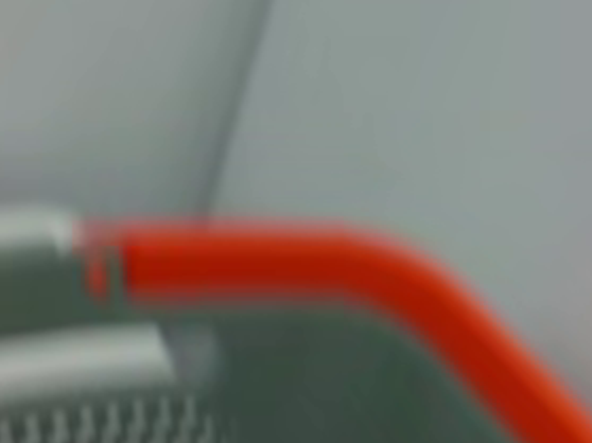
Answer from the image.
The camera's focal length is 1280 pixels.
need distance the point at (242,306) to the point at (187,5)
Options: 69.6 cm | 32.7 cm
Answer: 32.7 cm
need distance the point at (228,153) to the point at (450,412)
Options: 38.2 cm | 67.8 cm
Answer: 38.2 cm
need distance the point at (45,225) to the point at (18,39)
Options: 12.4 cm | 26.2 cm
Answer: 12.4 cm
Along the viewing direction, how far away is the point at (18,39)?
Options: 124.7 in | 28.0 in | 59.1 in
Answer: 28.0 in
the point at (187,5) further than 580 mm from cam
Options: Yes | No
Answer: Yes
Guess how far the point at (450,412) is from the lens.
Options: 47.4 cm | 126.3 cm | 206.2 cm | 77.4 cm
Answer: 47.4 cm
